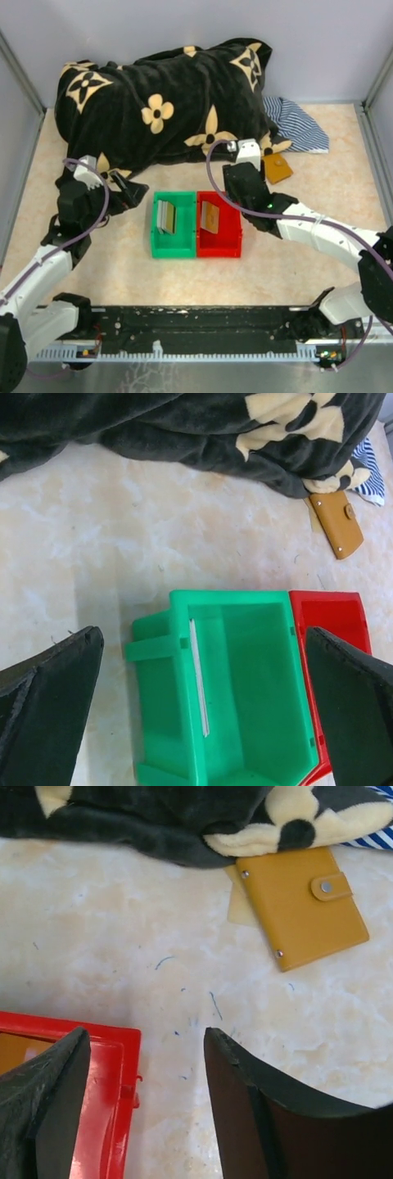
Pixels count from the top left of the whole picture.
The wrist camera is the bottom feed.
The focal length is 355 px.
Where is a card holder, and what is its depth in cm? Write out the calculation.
Position in the image: (305, 905)
Endpoints: (283, 853), (323, 957)
Apparent span = √((323 − 283)² + (957 − 853)²) = 111 px
Actual span ≈ 9.1 cm
Depth = focal length × actual span / apparent span = 355 × 9.1 / 111 = 29.1 cm
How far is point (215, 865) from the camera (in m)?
0.300
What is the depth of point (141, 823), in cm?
27.7
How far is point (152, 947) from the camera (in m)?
0.291
